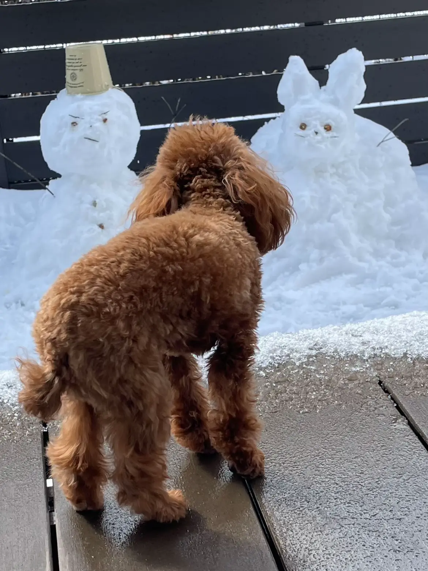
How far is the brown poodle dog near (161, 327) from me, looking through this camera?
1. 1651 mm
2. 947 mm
2.
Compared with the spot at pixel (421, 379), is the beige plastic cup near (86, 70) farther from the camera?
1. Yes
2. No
1.
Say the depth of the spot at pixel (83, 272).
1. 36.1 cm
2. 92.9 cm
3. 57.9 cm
2.
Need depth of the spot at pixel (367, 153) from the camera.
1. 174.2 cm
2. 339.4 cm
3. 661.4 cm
1.
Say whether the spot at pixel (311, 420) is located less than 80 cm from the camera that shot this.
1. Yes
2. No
2.
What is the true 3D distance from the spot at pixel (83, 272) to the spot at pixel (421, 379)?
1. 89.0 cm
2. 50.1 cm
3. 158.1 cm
2.
